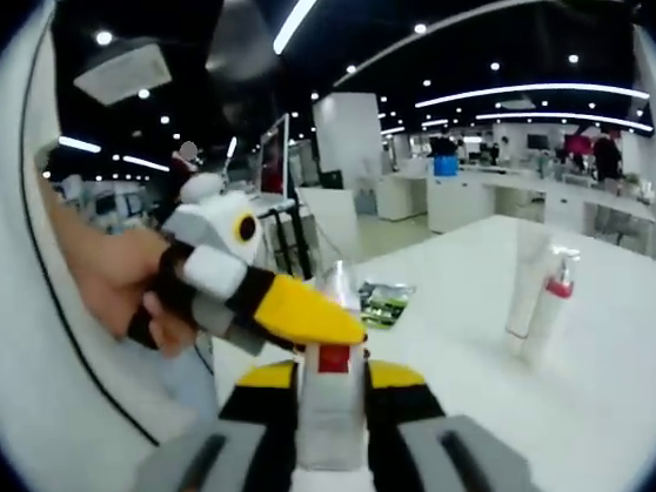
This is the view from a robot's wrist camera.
How far does the tube at (527, 282) lie from the point of view of this shot in inches? Number only.
=> 9.0
From where this photo was taken, how far away is the packet at (382, 303) in inches? Number only.
=> 17.9
Checking: how far is the point at (457, 356) from my camera right now in inches? Number only.
=> 11.3
I want to know how far the packet at (382, 303) is from the point at (495, 285). [inches] Number only.
=> 10.0
how much further is the point at (464, 141) than the point at (397, 325) from the cam
[inches] Number only.
=> 181.8
Work out which of the point at (361, 157) and the point at (340, 362) is closer to the camera.
=> point at (340, 362)
distance camera the point at (495, 285)
[inches] Number only.
=> 16.9
